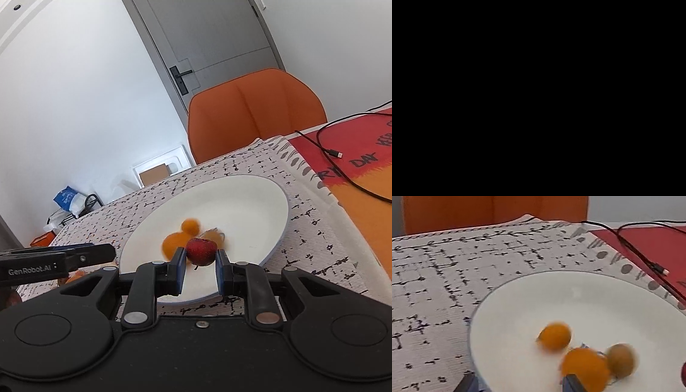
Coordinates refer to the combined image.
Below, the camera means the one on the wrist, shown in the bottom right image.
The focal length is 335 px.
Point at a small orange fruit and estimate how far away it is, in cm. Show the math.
Location: (554, 336)
Endpoints: (547, 351), (563, 322)
Size in pixels = √((563 − 547)² + (351 − 322)²) = 33 px
Actual size ≈ 2.9 cm
Distance from the camera = focal length × actual size / size in pixels = 335 × 2.9 / 33 = 29.4 cm
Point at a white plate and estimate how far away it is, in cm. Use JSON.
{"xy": [615, 300], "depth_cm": 32.7}
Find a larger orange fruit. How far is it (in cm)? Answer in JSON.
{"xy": [586, 368], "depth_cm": 22.8}
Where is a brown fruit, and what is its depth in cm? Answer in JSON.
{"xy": [621, 360], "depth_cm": 25.1}
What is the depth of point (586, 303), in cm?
32.7
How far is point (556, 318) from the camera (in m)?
0.314
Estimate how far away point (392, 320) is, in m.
0.299
